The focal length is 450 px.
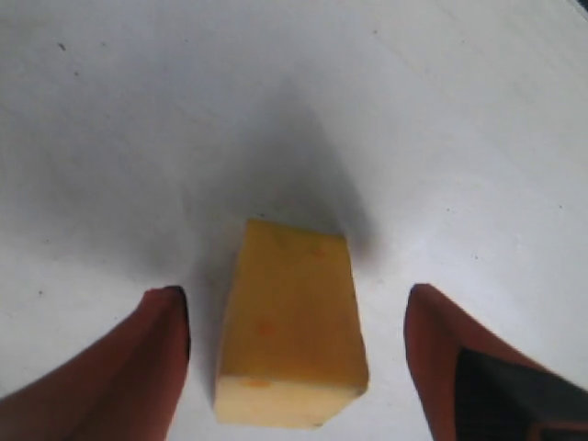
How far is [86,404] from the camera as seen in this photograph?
6.7 cm

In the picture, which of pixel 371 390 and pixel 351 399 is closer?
pixel 351 399

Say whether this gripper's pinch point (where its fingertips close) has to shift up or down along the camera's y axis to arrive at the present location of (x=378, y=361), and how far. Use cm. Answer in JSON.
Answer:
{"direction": "down", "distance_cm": 2.2}

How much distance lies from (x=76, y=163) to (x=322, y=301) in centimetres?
7.7

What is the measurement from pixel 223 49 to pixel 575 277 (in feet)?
0.429

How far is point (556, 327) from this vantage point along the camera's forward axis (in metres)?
0.153

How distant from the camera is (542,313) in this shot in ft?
0.496

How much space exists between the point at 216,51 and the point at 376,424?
13.3cm

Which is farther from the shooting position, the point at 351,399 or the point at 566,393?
the point at 351,399

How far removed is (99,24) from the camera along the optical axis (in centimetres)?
11.7

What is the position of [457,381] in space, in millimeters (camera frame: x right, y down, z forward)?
(32, 35, 88)

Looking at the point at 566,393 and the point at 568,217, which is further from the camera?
the point at 568,217

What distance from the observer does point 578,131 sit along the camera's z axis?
0.134m

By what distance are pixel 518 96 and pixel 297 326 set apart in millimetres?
90

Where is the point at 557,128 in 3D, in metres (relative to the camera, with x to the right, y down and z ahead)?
(0.077, -0.021, 0.133)

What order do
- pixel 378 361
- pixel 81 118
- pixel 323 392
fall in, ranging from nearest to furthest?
pixel 323 392
pixel 81 118
pixel 378 361

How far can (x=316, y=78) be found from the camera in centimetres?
12.4

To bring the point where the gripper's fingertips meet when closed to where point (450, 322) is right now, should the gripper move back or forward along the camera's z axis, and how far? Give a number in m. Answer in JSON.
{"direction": "back", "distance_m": 0.025}

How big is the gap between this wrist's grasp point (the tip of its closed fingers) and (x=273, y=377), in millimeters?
24

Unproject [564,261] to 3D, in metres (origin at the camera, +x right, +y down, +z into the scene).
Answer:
(0.087, 0.020, 0.146)

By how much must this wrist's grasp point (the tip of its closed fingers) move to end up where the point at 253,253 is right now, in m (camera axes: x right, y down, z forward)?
(-0.012, -0.017, 0.004)

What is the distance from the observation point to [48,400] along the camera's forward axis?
6.9 centimetres

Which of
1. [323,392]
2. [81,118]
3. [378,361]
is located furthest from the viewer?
[378,361]

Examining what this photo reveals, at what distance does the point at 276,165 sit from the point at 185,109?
0.029 m

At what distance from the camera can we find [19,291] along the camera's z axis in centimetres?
13.4

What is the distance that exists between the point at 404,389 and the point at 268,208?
0.261ft

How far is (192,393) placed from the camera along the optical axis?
0.149 metres
